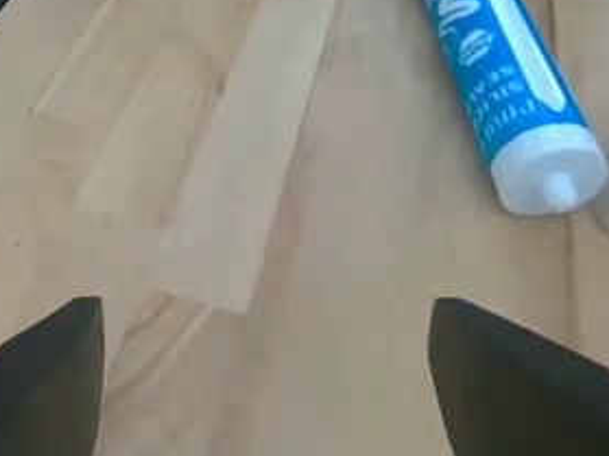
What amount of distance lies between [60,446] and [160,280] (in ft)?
0.752

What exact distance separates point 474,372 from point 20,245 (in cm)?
25.5

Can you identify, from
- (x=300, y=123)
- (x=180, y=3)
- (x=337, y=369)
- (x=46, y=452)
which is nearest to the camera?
(x=46, y=452)

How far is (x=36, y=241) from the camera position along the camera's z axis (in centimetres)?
30.6

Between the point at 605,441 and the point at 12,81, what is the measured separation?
367 millimetres

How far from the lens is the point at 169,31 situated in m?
0.414

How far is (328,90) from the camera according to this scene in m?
0.400

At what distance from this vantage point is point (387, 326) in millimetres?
308

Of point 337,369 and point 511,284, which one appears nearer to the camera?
point 337,369

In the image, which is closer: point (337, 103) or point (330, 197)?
point (330, 197)

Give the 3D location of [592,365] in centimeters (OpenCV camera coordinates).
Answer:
(3.3, 1.6, 8.7)

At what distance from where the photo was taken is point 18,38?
393 millimetres

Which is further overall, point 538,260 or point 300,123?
point 300,123

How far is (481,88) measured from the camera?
0.366m

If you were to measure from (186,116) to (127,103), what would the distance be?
0.109 feet

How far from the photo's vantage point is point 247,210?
1.103ft

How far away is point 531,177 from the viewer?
0.336 meters

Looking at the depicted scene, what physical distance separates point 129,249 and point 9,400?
249 millimetres

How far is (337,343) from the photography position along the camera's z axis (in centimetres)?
29.8

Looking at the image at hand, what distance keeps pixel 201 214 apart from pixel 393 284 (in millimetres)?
93

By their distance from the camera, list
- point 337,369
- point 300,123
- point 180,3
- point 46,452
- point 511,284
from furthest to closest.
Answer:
point 180,3
point 300,123
point 511,284
point 337,369
point 46,452

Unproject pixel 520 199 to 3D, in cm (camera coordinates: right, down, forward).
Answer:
(9.8, -1.4, 34.4)

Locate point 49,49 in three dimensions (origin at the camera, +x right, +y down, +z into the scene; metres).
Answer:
(-0.148, -0.104, 0.391)
